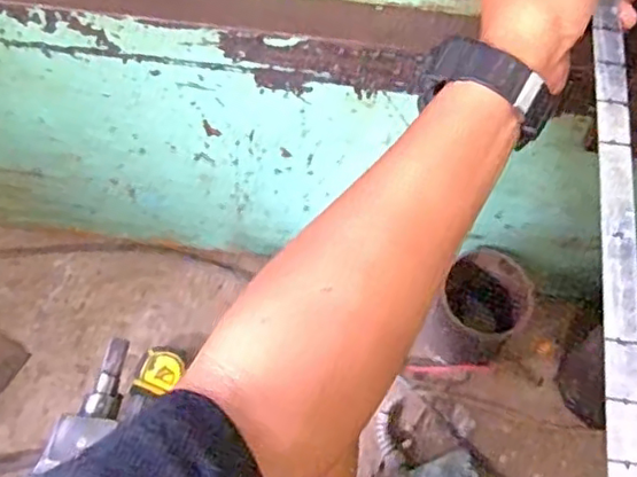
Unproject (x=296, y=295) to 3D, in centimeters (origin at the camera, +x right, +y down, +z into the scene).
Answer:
(-1.1, 2.5, 33.8)

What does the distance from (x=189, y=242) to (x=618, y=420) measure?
0.686 metres

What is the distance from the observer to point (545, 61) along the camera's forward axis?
367 mm

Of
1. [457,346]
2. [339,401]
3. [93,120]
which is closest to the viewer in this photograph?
[339,401]

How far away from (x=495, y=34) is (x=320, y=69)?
19.4cm

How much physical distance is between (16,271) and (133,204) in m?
0.254

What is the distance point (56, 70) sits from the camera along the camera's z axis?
23.20 inches

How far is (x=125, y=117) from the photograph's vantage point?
64.1 cm

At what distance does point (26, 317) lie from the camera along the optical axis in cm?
92.9

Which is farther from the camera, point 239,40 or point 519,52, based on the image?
point 239,40

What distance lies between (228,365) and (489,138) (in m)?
0.179

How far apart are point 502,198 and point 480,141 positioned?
377mm

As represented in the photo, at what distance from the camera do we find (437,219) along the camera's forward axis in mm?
361

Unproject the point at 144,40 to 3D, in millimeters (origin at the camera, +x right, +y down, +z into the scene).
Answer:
(-140, -161, 532)

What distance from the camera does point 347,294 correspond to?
0.338m

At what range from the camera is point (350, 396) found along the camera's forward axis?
35.2 centimetres

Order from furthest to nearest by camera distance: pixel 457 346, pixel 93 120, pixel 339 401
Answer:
1. pixel 457 346
2. pixel 93 120
3. pixel 339 401

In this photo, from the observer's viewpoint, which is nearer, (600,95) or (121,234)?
(600,95)

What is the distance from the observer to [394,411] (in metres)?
0.885

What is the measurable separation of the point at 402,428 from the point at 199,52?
0.555m

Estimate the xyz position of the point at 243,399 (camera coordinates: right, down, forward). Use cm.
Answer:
(-3.4, 7.1, 32.6)

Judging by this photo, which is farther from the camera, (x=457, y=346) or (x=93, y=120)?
(x=457, y=346)

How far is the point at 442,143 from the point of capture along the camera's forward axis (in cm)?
35.5
